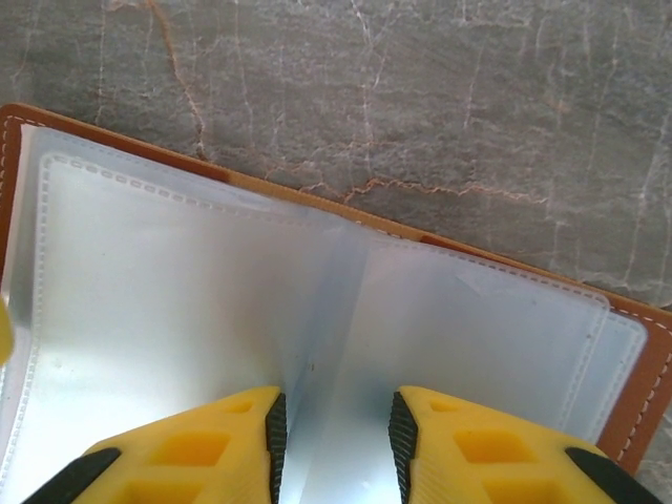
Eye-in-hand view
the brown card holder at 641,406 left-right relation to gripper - Right
